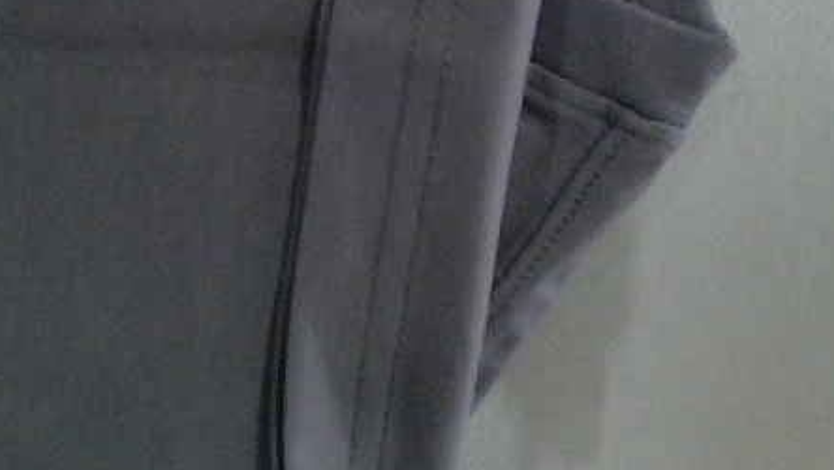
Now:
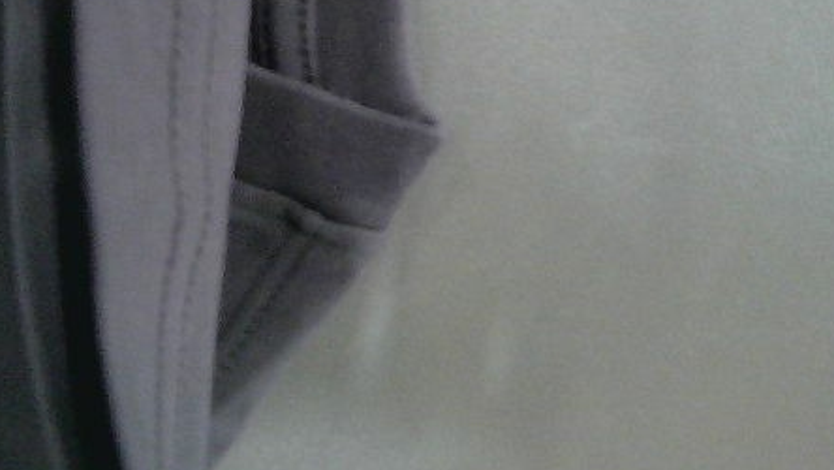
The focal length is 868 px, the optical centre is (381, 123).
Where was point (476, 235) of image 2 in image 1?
[750, 144]
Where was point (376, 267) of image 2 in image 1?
[669, 166]
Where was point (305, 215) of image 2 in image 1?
[622, 113]
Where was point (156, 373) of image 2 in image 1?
[501, 239]
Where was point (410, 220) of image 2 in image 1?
[698, 127]
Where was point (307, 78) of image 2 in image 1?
out of view
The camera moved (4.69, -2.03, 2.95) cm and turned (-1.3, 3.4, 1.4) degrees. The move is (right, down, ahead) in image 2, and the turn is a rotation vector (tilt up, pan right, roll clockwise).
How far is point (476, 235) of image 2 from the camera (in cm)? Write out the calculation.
Same point in image 1: (750, 144)
Lens distortion: small
With the camera's turn undone = (750, 144) rotated by (1.3, -3.4, -1.4) degrees = (691, 116)
Shift in x = 691 − 476 = 215 px
Pixels from centre = 691 − 381 = 310 px
Depth = (focal length × move right − pixels from centre × move ahead) / shift = (868 × 4.69 − 310 × 2.95) / 215 = (4070.92 − 914.5) / 215 = 3156.42 / 215 = 14.7 cm
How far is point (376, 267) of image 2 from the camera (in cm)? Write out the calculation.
Same point in image 1: (669, 166)
Lens distortion: small
With the camera's turn undone = (669, 166) rotated by (1.3, -3.4, -1.4) degrees = (613, 139)
Shift in x = 613 − 376 = 237 px
Pixels from centre = 613 − 381 = 232 px
Depth = (focal length × move right − pixels from centre × move ahead) / shift = (868 × 4.69 − 232 × 2.95) / 237 = (4070.92 − 684.4) / 237 = 3386.52 / 237 = 14.3 cm
